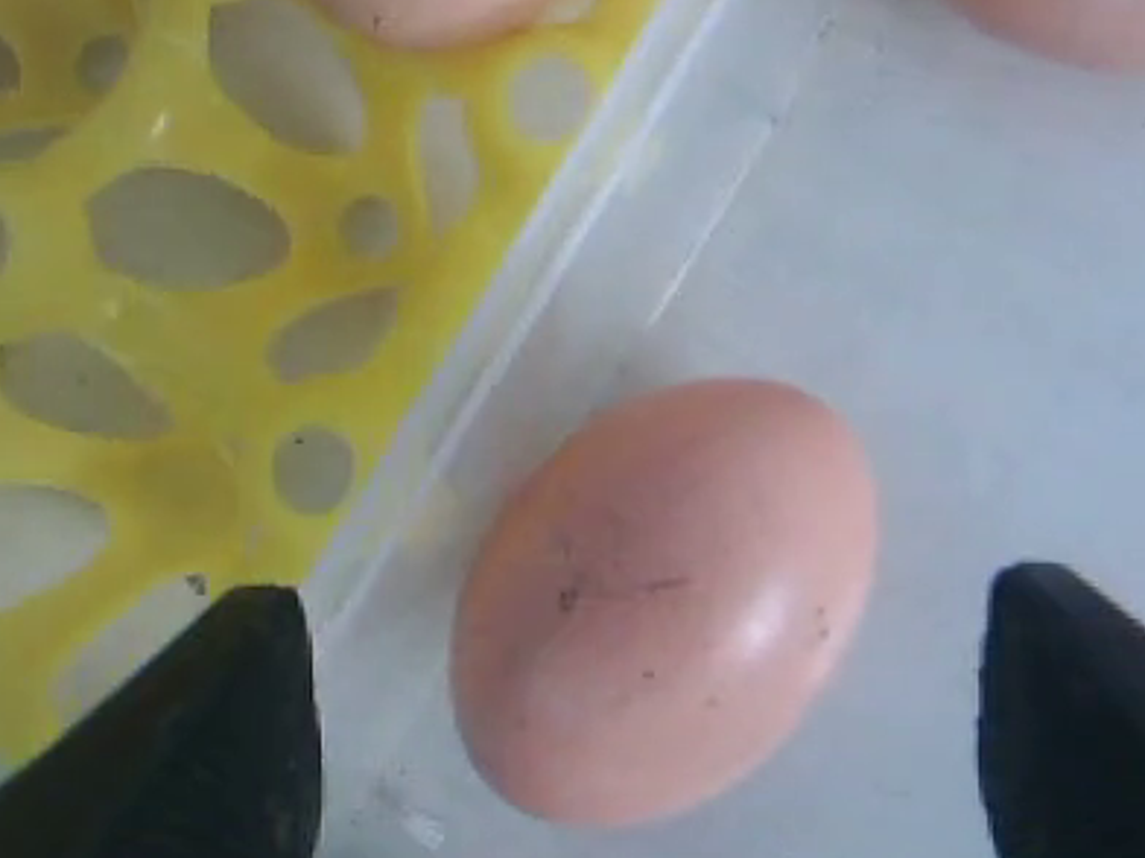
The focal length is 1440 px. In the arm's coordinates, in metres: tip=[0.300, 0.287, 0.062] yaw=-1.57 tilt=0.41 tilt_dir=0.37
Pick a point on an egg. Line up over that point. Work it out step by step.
Egg: pixel (667, 596)
Where the gripper would land: (684, 604)
Gap right in the picture ≈ -0.002 m
Gap up in the picture ≈ 0.001 m
Picture right, in the arm's axes = (cos(yaw), sin(yaw)) = (cos(-1.57), sin(-1.57)) = (0.001, -1.000)
Picture up, in the arm's axes = (-sin(yaw), cos(yaw)) = (1.000, 0.001)
Move = gap right × picture right + gap up × picture up = -0.002 × (0.001, -1.000) + 0.001 × (1.000, 0.001) = (0.001, 0.002) m
Target = tip + move = (0.300, 0.287) + (0.001, 0.002) = (0.301, 0.289) m
Length of the move = √(0.001² + 0.002²) = 0.002 m
Already lined up (within 0.02 m)? 0.002 < 0.02, so yes
